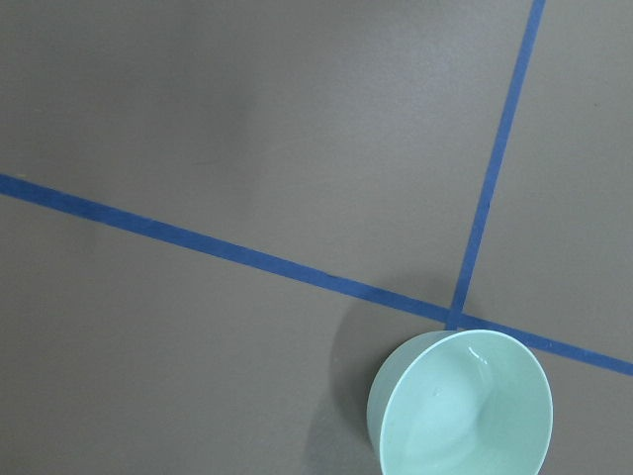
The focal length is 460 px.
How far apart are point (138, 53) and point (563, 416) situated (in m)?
0.377

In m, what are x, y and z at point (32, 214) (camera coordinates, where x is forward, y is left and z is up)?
(0.241, 0.149, 0.013)

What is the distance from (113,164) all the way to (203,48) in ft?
0.272

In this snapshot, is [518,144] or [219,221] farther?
[518,144]

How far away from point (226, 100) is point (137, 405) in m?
0.181

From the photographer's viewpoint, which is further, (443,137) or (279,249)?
(443,137)

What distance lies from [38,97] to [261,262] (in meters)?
0.148

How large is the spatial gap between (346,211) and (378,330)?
0.262 feet

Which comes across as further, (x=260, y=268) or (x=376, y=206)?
(x=376, y=206)

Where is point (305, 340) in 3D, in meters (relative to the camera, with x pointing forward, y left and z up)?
(0.284, 0.007, -0.063)

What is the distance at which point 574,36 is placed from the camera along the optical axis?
33.4cm

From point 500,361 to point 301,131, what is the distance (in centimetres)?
19.5

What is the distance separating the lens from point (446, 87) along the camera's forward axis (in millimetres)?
306

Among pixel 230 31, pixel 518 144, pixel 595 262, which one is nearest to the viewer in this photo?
pixel 230 31

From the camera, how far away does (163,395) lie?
26.2 cm

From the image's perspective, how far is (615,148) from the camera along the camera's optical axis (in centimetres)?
34.8

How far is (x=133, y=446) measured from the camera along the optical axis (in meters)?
0.258

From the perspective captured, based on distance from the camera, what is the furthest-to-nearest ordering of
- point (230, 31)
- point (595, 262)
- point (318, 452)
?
point (595, 262) > point (318, 452) > point (230, 31)

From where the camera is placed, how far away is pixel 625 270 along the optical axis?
1.165 feet

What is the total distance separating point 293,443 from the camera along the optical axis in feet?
0.931

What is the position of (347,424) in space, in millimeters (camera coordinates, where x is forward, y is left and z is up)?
(294, -20, -118)

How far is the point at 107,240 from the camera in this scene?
0.825ft

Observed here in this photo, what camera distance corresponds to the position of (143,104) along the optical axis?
0.254 m
